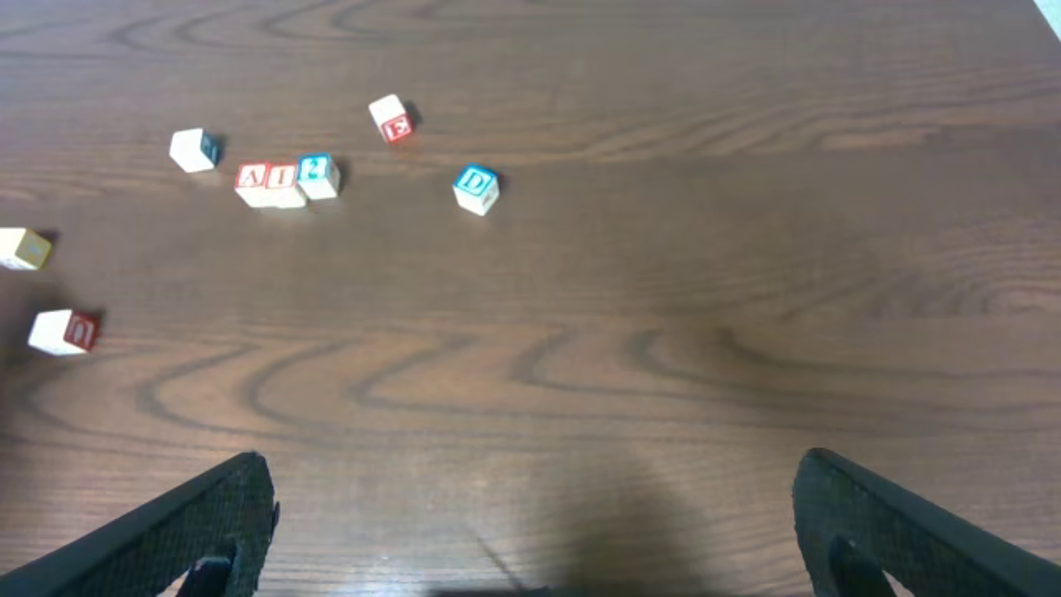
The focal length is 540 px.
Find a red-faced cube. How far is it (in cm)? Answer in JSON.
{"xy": [63, 332], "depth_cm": 46.1}
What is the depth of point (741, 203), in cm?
49.6
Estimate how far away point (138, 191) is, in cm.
56.0
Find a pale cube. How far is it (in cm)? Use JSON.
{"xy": [319, 171], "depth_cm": 51.5}
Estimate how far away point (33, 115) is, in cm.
62.0
